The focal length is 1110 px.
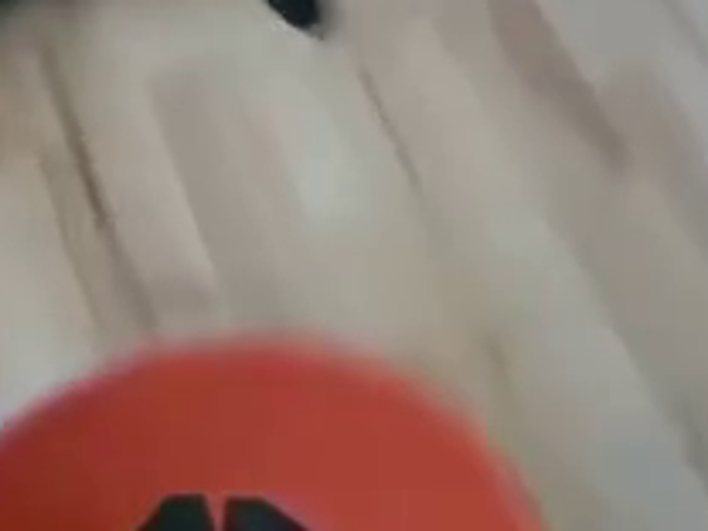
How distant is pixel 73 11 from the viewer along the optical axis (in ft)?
1.828

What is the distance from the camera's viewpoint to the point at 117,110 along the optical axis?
0.526 metres

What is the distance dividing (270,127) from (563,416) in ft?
0.601

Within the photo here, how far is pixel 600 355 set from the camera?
45.5 cm

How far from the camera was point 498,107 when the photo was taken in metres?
0.512

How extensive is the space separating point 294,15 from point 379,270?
320 millimetres

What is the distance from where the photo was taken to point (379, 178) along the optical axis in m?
0.499

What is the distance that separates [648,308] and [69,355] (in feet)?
0.772

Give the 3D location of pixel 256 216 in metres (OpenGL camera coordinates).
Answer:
(-0.044, 0.022, -0.494)

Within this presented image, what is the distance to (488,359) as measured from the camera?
457 millimetres

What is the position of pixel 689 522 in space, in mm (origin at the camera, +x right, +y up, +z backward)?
(117, -93, -423)

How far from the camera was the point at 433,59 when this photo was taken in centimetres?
52.7

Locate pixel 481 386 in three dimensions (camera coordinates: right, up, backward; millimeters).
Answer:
(48, -48, -451)

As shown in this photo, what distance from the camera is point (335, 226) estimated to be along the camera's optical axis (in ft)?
1.604

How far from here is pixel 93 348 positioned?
1.531 ft

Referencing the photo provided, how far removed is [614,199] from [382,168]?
3.74 inches
